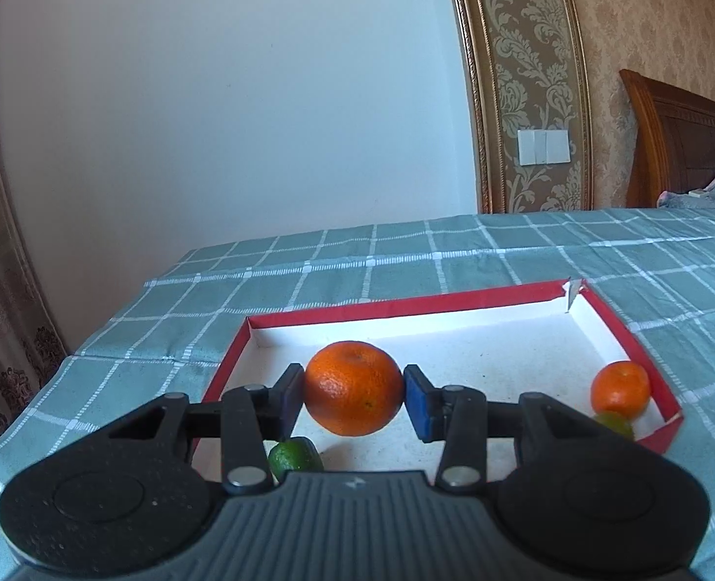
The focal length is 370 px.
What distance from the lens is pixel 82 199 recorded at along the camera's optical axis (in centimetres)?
71.0

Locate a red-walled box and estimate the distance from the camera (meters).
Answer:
[405, 309], 0.325 meters

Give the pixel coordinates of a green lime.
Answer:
(616, 423)

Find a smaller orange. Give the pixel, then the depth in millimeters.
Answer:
[620,387], 184 millimeters

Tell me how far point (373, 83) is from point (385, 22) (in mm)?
161

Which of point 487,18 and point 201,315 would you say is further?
point 487,18

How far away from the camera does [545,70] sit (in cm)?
71.6

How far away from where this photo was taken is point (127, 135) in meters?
0.685

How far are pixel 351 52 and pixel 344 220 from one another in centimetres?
40.6

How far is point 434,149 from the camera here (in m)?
0.820

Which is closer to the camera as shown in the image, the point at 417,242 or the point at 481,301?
the point at 481,301

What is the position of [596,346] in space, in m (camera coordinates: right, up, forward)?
(0.206, -0.049, 0.263)

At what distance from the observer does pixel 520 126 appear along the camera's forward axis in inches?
30.12

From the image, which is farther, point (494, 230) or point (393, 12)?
point (393, 12)

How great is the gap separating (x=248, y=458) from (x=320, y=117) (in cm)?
81.1

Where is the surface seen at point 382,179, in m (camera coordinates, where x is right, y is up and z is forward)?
(0.058, 0.263, 0.834)

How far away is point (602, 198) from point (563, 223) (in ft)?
2.018

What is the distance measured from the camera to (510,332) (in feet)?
1.003

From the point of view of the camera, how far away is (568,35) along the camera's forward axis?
2.234 ft

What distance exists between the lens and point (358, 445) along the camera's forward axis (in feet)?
0.739
